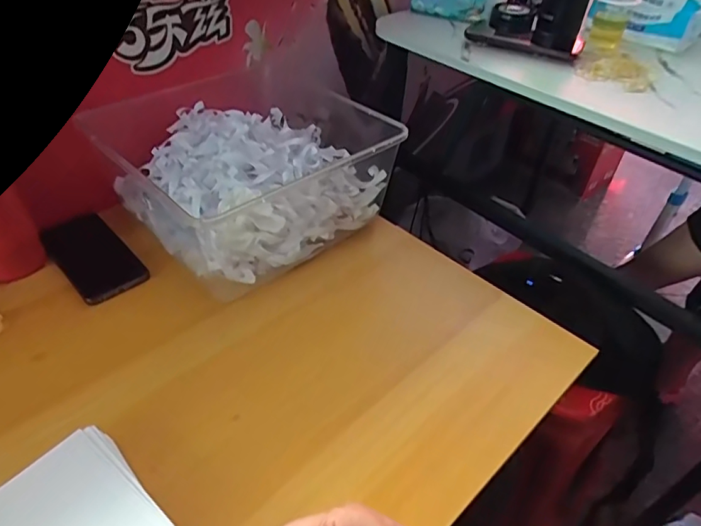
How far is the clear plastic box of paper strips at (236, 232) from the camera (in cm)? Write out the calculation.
Opposite edges: (166, 252), (405, 125)
Actual size ≈ 34.6 cm
Size in the image = √((405 - 166)² + (252 - 125)²) = 271 px
Focal length ≈ 500 px
Distance from the camera = focal length · actual size / size in the image = 500 · 34.6 / 271 = 63.8 cm
